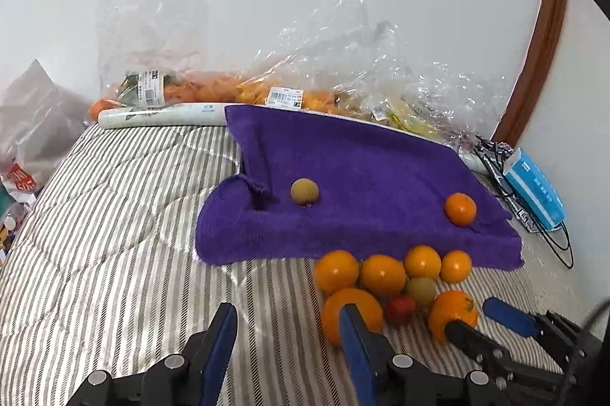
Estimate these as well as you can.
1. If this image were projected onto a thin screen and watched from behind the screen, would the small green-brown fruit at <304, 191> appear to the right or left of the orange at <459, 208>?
Right.
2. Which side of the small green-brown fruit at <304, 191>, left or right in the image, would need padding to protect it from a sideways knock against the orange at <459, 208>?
Right.
